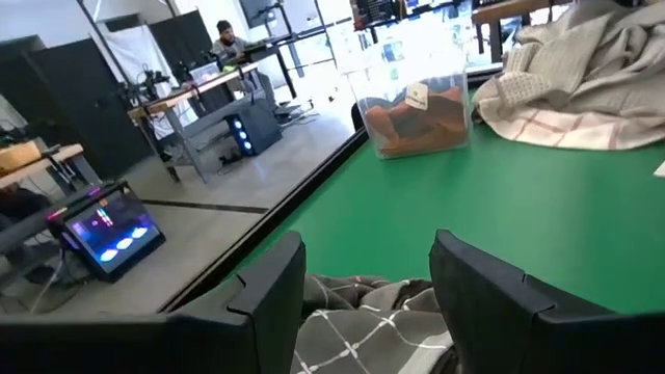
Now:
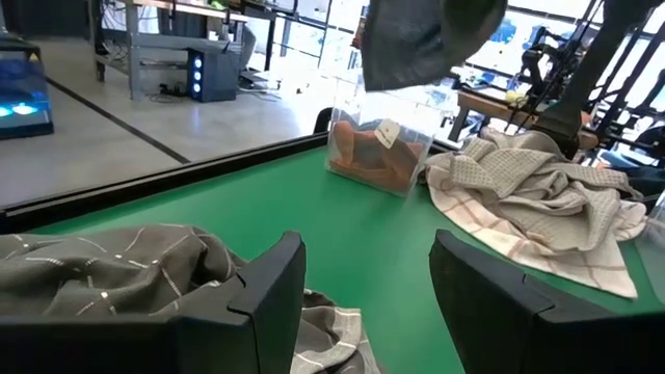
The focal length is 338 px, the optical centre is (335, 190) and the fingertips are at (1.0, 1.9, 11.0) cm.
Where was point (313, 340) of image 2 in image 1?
[429, 325]
